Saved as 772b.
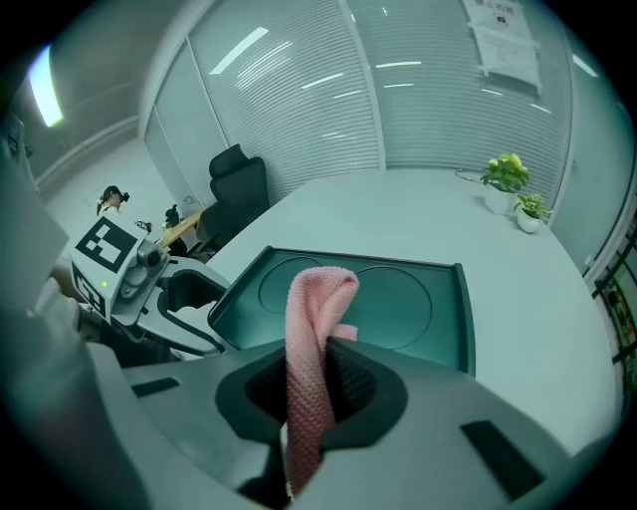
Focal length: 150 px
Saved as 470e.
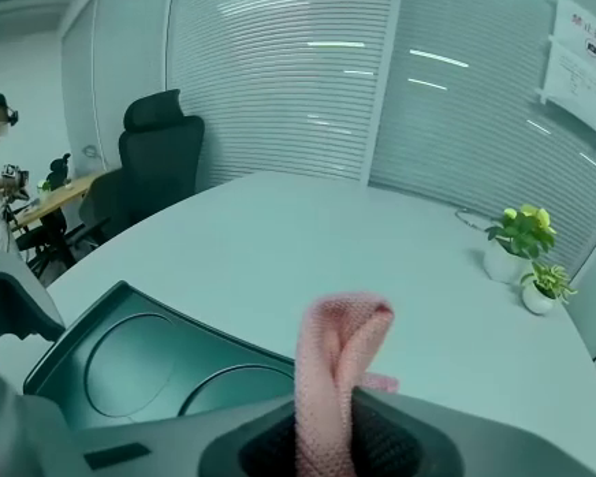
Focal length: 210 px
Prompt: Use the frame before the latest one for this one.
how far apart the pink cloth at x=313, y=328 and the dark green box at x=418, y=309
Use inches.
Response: roughly 3.3 in

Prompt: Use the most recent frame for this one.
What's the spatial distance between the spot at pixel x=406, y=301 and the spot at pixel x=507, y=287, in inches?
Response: roughly 9.4 in

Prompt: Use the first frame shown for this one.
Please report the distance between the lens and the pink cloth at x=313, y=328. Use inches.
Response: roughly 3.5 in

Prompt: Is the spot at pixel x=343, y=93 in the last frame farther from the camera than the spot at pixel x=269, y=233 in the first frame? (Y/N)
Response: Y

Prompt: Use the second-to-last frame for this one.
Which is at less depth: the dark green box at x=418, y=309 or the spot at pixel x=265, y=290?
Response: the dark green box at x=418, y=309

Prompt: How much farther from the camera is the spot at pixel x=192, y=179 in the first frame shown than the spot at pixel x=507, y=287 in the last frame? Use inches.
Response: 42.6 in

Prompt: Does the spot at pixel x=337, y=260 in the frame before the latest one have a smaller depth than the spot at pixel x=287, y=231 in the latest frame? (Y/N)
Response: Y

